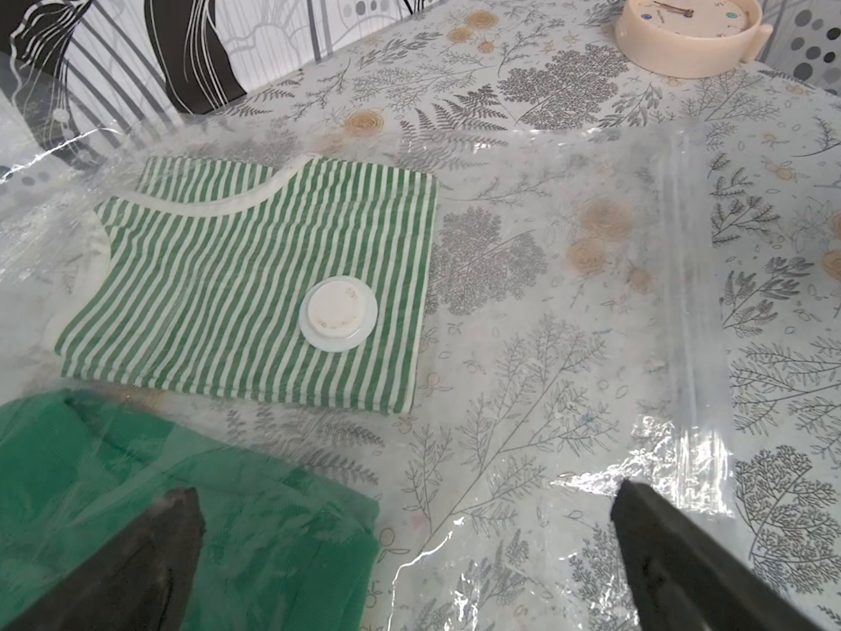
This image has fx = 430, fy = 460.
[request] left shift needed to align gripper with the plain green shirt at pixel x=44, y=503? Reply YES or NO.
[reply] YES
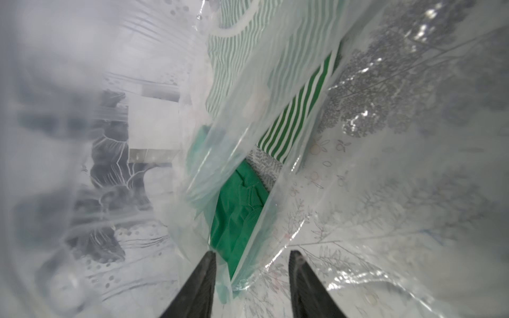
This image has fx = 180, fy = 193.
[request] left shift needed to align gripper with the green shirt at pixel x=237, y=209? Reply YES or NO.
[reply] YES
